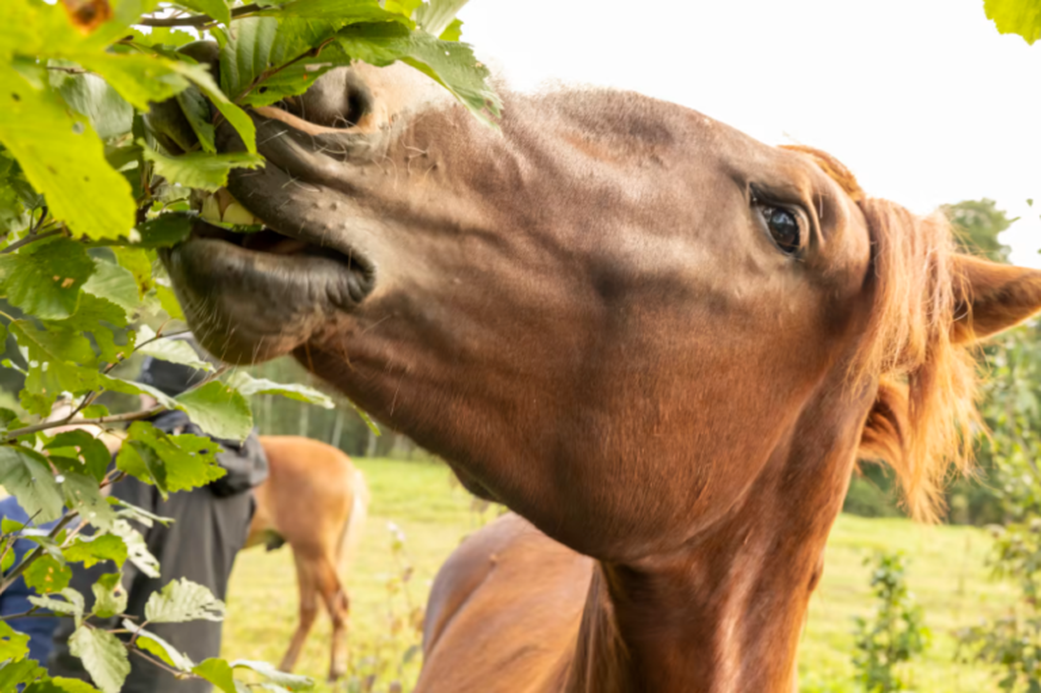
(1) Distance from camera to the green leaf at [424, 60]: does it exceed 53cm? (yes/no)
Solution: yes
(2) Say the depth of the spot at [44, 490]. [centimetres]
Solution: 72.8cm
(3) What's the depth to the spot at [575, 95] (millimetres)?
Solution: 838mm
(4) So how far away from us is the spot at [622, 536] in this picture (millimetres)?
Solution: 849mm
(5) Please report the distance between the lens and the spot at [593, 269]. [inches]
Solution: 32.4in
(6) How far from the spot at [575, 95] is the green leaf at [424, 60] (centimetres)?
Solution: 16.2cm
